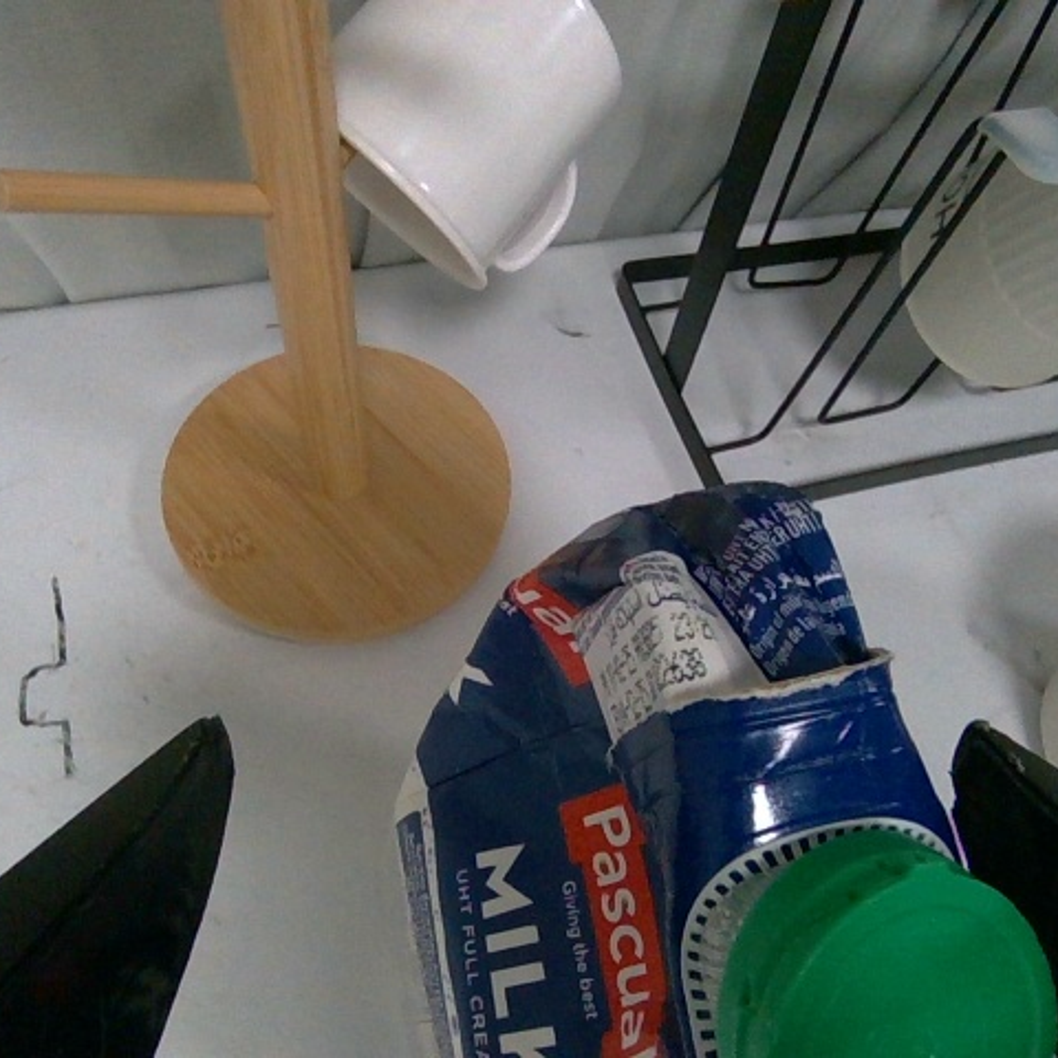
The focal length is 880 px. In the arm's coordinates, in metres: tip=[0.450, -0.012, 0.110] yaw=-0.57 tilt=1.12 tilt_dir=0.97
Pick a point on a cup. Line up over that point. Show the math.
Cup: pixel (474, 100)
Spot straight below the gripper: (521, 852)
Gap right in the picture ≈ -0.015 m
Gap up in the picture ≈ 0.170 m
Picture right, in the arm's axes = (cos(yaw), sin(yaw)) = (cos(-0.57), sin(-0.57)) = (0.842, -0.540)
Picture up, in the arm's axes = (-sin(yaw), cos(yaw)) = (0.540, 0.842)
Move = gap right · picture right + gap up · picture up = -0.015 · (0.842, -0.540) + 0.170 · (0.540, 0.842) = (0.079, 0.151) m
Goal = tip + move = (0.450, -0.012) + (0.079, 0.151) = (0.529, 0.139) m
Distance to move = √(0.079² + 0.151²) = 0.170 m
Already lined up (within 0.02 m)? 0.170 ≥ 0.02, so no
